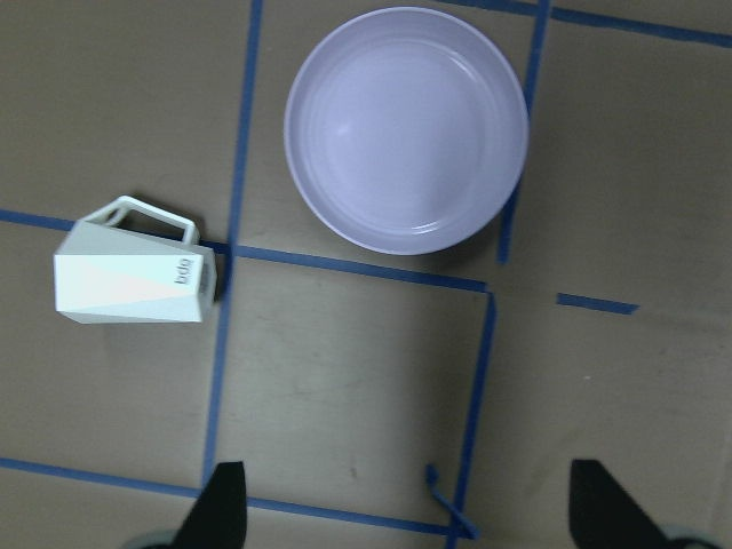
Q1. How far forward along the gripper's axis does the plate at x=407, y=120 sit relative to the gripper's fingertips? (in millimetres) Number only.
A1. 314

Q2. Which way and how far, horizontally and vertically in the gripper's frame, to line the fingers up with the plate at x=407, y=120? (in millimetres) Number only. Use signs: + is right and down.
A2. [21, -160]

